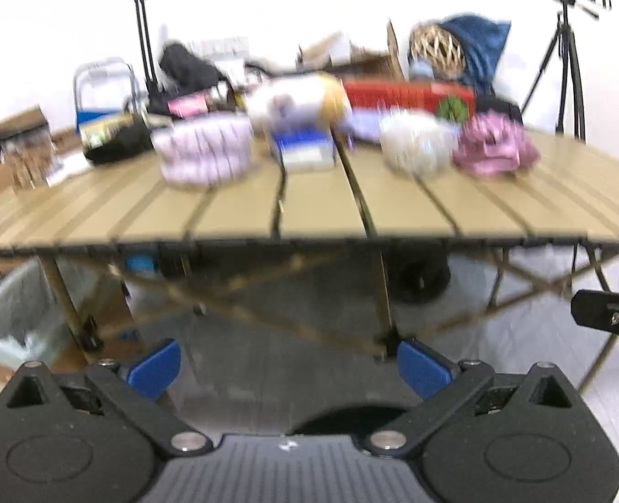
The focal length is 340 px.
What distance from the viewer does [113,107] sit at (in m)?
1.135

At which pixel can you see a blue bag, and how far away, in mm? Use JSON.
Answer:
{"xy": [480, 48], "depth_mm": 876}

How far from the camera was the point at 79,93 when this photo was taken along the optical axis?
1098mm

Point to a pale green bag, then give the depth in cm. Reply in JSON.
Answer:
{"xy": [14, 318], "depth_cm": 43.1}

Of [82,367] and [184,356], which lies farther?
[184,356]

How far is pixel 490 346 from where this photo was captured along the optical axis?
2.441ft

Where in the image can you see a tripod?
(567, 66)

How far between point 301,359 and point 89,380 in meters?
0.709

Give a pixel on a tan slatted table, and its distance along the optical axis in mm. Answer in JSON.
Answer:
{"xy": [320, 212], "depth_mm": 237}

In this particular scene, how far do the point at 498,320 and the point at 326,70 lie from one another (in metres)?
0.791

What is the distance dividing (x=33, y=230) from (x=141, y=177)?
136 millimetres

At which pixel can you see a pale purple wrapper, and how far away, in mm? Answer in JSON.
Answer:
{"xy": [204, 153], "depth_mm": 276}

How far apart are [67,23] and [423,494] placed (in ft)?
5.532

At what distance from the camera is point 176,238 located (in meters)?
0.210

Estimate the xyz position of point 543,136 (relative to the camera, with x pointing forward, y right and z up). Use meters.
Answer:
(0.572, 0.501, 0.244)

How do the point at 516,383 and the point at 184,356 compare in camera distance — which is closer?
the point at 516,383

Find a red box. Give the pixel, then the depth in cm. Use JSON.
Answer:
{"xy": [407, 93], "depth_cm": 46.1}

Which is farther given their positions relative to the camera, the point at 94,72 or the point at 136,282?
the point at 94,72

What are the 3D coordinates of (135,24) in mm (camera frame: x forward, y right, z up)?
(980, -659, 894)

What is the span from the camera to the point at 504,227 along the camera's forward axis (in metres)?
0.213

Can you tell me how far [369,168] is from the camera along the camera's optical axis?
0.324m

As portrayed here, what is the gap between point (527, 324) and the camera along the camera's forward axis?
0.794m

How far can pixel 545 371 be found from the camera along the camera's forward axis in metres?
0.080
